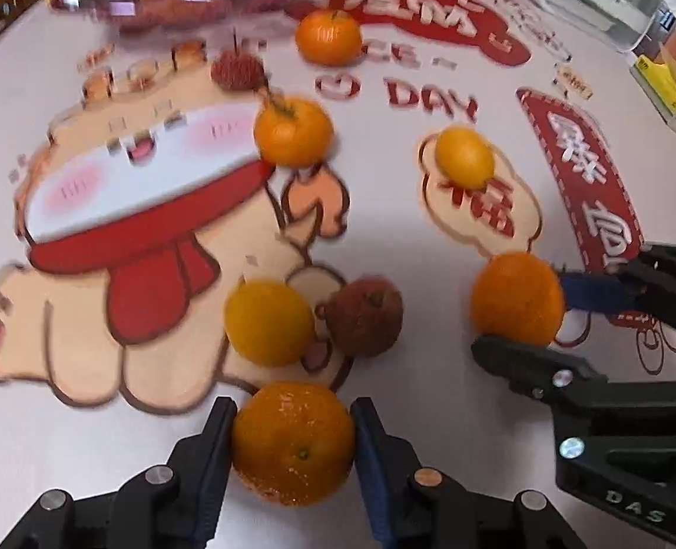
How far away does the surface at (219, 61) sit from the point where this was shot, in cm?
~18.8 cm
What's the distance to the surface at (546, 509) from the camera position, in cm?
~5.9 cm
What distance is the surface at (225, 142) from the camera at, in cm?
~18.8 cm
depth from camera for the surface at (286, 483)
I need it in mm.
~87 mm
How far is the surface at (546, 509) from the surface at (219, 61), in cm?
~25.4 cm
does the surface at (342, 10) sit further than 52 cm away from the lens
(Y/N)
N
